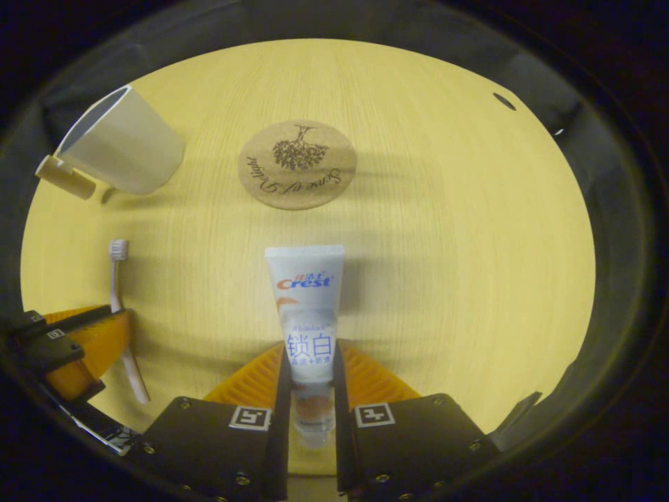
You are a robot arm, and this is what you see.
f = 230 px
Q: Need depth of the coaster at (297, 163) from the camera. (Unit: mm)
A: around 154 millimetres
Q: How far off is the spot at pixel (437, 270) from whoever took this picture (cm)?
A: around 15.4 centimetres
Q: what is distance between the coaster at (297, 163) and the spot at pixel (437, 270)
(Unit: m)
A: around 0.137 metres
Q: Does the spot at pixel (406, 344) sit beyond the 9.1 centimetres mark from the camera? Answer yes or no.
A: yes
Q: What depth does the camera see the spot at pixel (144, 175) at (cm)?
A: around 11.5 centimetres
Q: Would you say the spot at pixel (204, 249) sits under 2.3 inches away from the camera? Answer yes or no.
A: no
